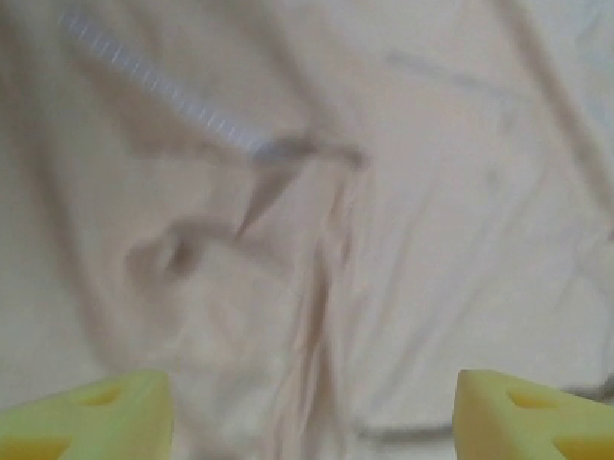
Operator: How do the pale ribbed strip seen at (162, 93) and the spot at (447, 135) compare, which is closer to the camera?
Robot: The pale ribbed strip seen at (162, 93)
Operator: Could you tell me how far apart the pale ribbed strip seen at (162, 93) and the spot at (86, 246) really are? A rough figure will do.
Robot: About 0.05 m
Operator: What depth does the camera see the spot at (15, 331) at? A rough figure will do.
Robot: About 0.14 m
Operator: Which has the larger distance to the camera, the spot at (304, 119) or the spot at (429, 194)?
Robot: The spot at (429, 194)
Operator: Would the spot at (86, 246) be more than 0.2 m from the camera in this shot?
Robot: No
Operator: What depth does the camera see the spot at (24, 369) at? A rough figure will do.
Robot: About 0.15 m
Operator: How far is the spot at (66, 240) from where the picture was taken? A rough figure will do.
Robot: About 0.15 m
